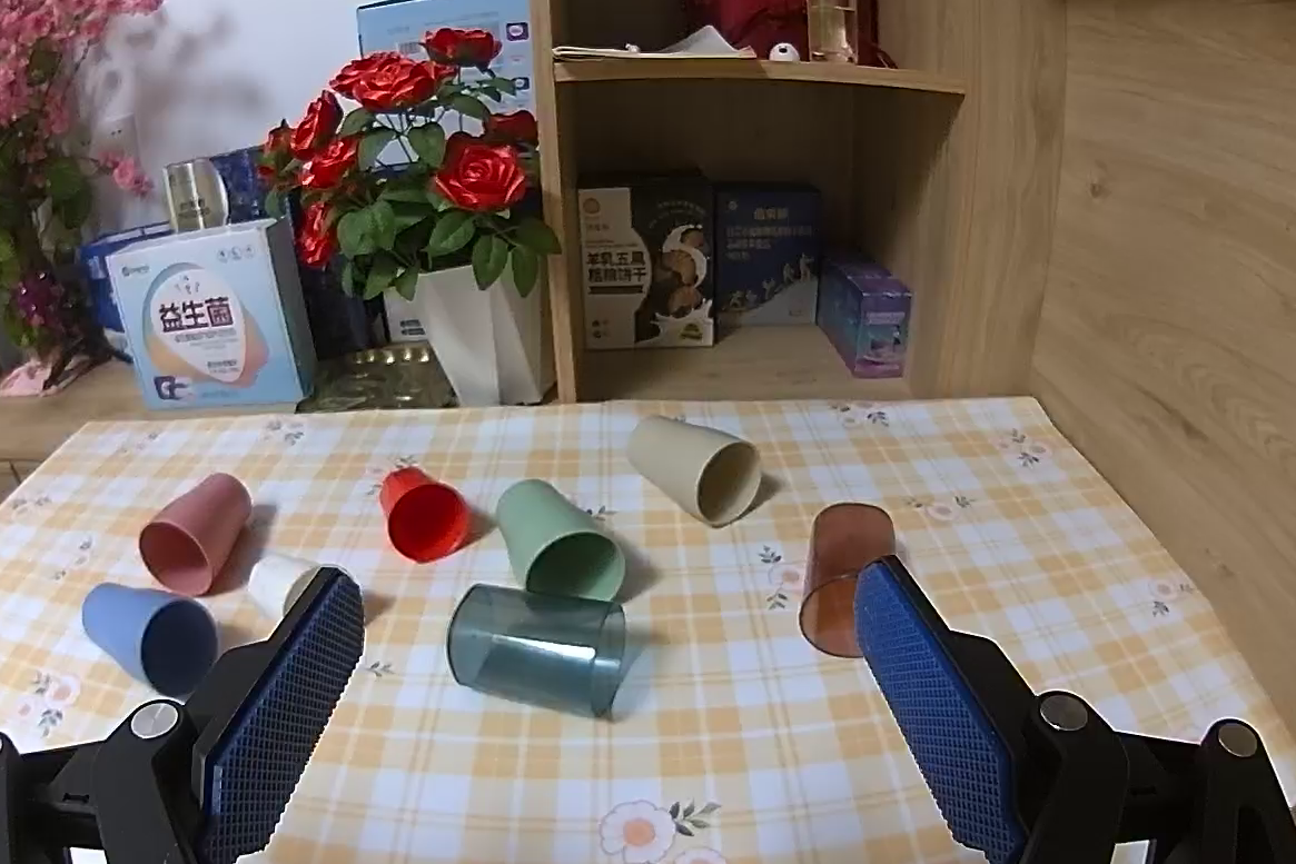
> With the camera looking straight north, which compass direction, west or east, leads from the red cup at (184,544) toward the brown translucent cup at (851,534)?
East
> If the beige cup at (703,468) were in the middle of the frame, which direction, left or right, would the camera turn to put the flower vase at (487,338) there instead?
Left
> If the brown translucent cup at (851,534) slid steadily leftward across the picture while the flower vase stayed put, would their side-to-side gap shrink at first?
Yes
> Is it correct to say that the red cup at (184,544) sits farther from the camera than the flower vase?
No
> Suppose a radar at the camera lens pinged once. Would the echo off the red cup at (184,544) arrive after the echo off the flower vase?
No
